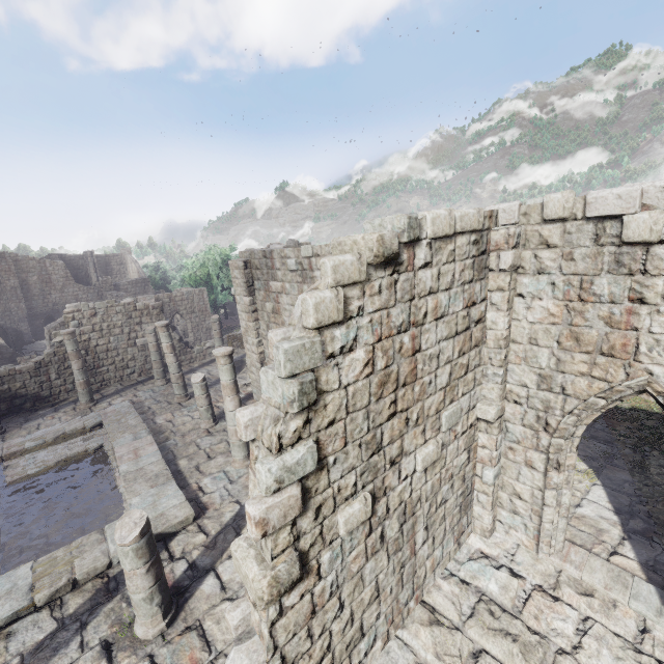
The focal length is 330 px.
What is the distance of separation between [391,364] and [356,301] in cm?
114

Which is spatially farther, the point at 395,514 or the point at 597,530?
the point at 597,530

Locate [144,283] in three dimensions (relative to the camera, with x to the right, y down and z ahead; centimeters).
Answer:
(-2722, -701, 4825)

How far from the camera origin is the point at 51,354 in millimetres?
17484

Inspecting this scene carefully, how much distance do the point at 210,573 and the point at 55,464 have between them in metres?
9.30

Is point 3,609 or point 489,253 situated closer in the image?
point 489,253

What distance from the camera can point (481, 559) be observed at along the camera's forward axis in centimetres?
684

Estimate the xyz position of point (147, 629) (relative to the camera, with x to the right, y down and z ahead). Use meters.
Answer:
(-3.36, 5.42, 6.05)

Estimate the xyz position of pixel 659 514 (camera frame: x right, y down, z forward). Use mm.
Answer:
(7502, 4173, 7609)

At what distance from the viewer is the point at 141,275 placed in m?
48.7

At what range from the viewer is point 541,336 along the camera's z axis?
19.1ft

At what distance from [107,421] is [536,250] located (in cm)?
1638

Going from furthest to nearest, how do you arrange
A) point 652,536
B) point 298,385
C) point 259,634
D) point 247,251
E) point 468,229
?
point 247,251 → point 652,536 → point 468,229 → point 259,634 → point 298,385

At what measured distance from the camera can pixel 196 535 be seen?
27.0 feet

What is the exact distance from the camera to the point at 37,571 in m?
7.24

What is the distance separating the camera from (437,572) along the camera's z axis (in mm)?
6559

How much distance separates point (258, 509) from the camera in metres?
3.55

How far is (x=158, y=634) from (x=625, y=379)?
29.8ft

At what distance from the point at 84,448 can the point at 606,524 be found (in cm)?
1712

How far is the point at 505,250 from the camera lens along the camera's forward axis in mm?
5730

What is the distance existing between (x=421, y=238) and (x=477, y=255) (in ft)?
5.08

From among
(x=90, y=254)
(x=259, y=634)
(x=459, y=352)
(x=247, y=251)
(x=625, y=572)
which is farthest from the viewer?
(x=90, y=254)

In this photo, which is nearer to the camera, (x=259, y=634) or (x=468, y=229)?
(x=259, y=634)
